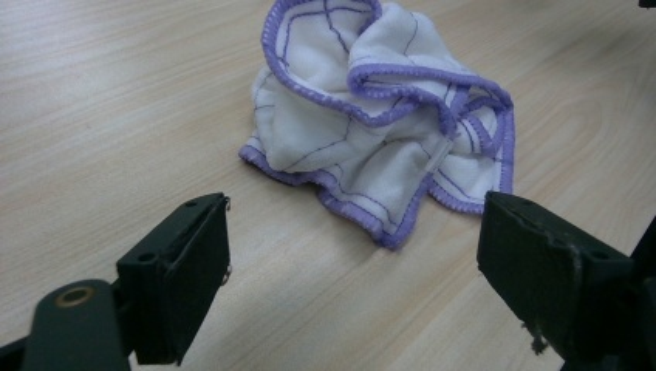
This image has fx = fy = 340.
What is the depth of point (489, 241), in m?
0.088
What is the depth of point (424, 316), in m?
0.133
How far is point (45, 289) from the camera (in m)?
0.116
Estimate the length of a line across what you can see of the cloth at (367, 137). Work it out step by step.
Actual size ≈ 9.8 cm
Edges: (324, 206), (435, 29)
Size in pixels = sqrt((435 - 324)^2 + (206 - 29)^2) = 209 px
